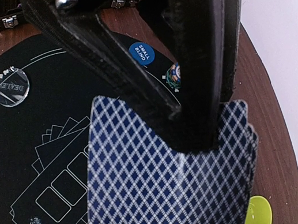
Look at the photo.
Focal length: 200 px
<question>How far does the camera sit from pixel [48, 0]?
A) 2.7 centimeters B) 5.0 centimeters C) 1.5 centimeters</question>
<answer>B)</answer>
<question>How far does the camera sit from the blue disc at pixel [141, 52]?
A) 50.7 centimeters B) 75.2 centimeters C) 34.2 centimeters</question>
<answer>C)</answer>
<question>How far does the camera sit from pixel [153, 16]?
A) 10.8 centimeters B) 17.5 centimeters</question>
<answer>A)</answer>
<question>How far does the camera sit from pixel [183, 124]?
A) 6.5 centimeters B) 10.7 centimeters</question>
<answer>A)</answer>
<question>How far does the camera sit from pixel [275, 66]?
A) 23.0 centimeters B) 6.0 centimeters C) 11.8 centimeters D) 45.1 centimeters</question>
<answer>D)</answer>
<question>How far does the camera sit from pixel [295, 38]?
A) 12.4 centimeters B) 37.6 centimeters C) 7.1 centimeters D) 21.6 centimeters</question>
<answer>B)</answer>
